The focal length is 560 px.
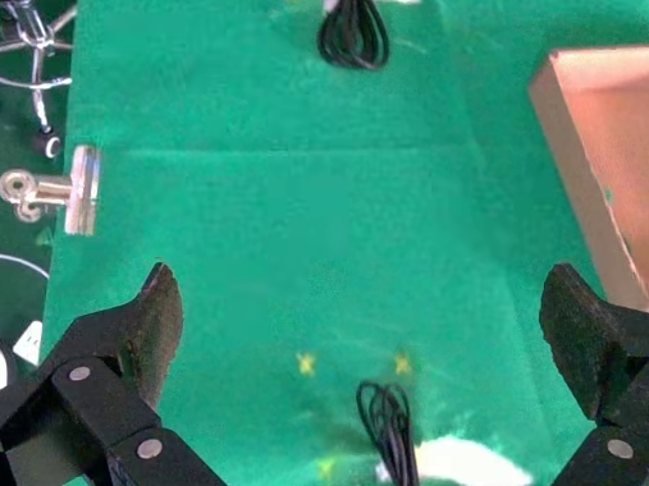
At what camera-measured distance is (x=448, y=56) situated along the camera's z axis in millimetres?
534

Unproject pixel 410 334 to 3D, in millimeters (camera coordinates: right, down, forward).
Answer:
(62, 66, 403)

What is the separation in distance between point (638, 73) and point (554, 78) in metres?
0.111

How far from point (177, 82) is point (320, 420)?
0.991 feet

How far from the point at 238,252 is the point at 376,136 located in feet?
0.527

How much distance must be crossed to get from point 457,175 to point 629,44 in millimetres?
280

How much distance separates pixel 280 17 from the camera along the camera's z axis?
1.724 feet

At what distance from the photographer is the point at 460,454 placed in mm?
370

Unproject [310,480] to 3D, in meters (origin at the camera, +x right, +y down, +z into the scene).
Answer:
(-0.009, 0.149, 0.350)

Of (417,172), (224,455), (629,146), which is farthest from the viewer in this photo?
(629,146)

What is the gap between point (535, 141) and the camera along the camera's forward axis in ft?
1.652

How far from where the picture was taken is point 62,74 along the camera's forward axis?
1403 millimetres

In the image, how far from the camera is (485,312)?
0.420m

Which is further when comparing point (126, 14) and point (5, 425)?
point (126, 14)

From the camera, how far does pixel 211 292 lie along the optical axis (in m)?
0.395

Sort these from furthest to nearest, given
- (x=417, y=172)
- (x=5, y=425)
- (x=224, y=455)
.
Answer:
(x=417, y=172), (x=224, y=455), (x=5, y=425)

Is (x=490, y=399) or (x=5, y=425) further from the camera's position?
(x=490, y=399)

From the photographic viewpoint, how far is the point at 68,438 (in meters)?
0.097

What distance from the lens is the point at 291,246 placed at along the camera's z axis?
0.421 metres

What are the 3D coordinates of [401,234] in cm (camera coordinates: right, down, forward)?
(6.0, -0.6, 43.9)

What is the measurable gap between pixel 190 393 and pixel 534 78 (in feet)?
1.339

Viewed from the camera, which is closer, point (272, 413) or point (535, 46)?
point (272, 413)

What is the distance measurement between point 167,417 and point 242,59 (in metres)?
0.311
